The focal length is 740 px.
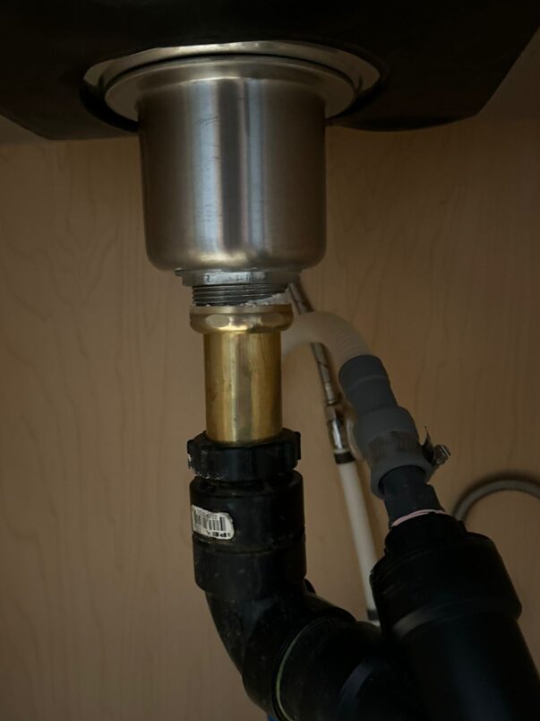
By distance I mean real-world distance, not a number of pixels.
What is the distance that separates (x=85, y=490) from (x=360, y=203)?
466 mm

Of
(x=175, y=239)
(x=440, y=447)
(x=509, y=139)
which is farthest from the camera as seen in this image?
(x=509, y=139)

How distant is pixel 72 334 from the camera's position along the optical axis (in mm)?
878

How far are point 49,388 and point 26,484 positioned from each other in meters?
0.12

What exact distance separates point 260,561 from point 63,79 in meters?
0.35

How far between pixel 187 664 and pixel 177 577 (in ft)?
0.37

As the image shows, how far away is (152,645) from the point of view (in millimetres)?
912

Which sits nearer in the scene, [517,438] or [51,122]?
[51,122]

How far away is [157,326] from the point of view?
0.86 m

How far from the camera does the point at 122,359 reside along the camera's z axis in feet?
2.86

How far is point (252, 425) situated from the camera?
53cm

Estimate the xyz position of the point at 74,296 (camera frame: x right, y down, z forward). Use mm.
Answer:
(-227, -74, 871)

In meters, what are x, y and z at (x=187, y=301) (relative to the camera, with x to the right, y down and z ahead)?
(-0.09, -0.07, 0.85)

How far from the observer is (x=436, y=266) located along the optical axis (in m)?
0.81

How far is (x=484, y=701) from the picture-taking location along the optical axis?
40 cm

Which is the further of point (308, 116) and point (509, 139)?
point (509, 139)

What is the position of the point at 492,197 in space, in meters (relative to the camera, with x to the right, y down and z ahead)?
(0.24, -0.17, 0.79)

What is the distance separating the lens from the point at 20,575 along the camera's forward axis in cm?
93

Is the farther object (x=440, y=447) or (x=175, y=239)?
(x=440, y=447)

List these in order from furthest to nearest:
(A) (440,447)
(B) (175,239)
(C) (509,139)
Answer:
(C) (509,139) > (A) (440,447) > (B) (175,239)

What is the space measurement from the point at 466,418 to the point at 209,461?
397 mm

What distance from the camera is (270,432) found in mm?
544

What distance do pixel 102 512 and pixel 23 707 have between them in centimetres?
29
